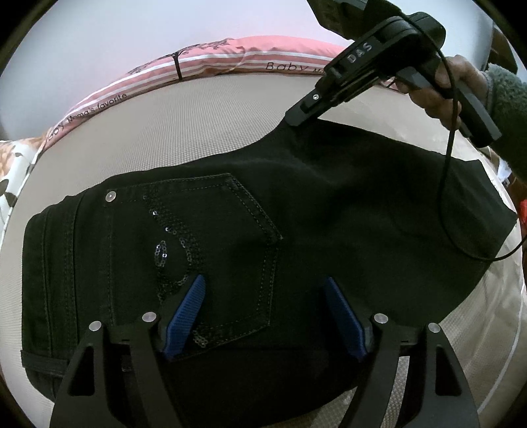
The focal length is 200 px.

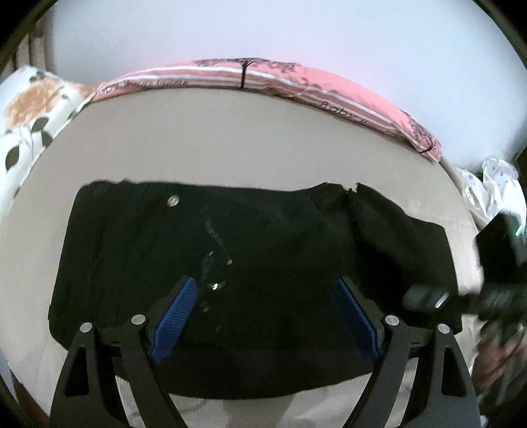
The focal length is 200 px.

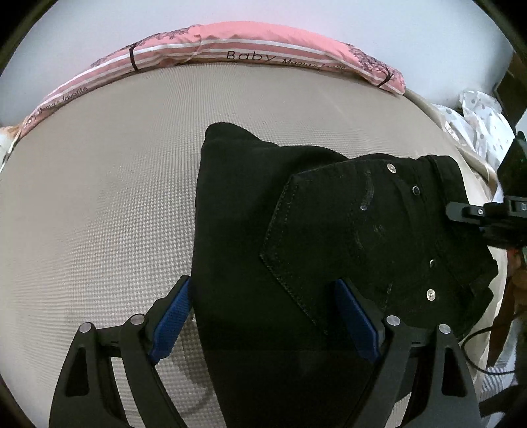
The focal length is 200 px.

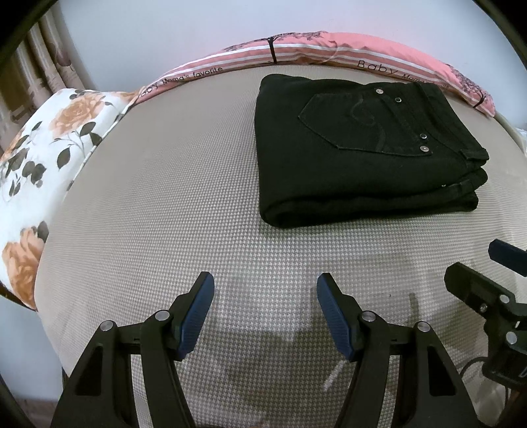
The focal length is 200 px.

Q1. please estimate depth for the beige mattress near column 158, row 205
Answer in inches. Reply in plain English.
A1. In this image, the depth of the beige mattress near column 158, row 205 is roughly 7.8 inches.

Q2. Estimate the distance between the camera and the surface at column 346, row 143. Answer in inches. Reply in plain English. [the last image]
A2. The distance between the lens and the surface at column 346, row 143 is 6.4 inches.

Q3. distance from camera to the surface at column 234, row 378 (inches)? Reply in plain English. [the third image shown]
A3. Looking through the camera, the surface at column 234, row 378 is about 3.1 inches away.

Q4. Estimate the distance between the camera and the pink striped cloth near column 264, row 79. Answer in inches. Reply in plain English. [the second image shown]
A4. Seen from the camera, the pink striped cloth near column 264, row 79 lies at a depth of 13.8 inches.

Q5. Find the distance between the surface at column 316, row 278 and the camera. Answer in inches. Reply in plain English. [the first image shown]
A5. Measured from the camera, the surface at column 316, row 278 is 4.9 inches away.

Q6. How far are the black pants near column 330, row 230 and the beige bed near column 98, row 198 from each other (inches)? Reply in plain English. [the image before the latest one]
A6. The distance of the black pants near column 330, row 230 from the beige bed near column 98, row 198 is about 7.6 inches.

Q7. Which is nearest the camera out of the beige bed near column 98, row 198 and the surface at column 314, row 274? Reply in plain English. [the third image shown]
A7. In the comparison between the beige bed near column 98, row 198 and the surface at column 314, row 274, the closer to the camera is the surface at column 314, row 274.

